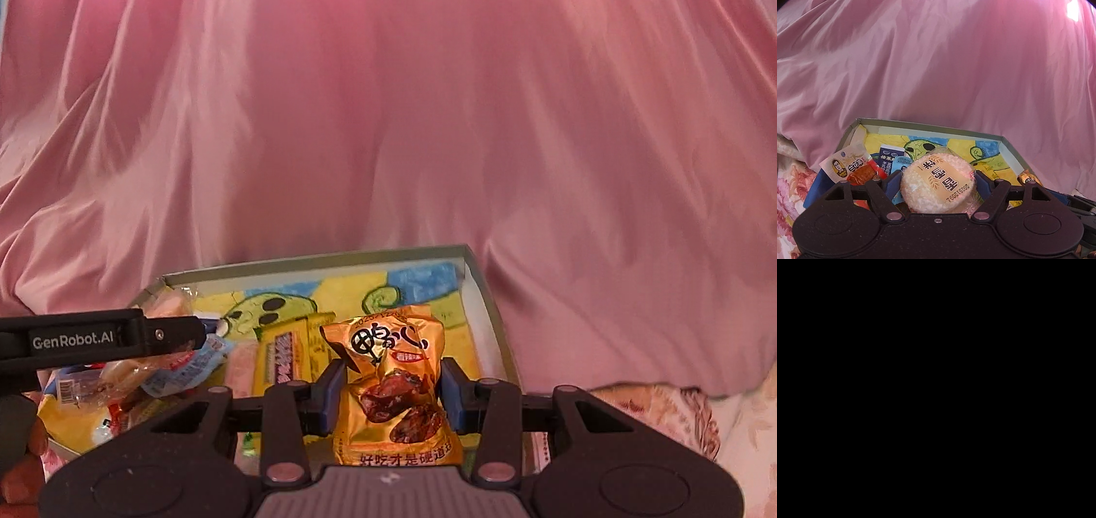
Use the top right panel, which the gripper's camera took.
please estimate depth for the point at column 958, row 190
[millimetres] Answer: 114 mm
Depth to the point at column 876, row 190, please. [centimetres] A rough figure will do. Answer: 8 cm
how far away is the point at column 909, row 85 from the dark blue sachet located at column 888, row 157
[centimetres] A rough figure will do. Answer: 14 cm
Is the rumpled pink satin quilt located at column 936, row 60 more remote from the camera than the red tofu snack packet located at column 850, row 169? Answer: yes
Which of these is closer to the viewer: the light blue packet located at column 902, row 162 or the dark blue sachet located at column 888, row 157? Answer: the light blue packet
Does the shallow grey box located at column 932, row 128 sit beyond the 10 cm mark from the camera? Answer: yes
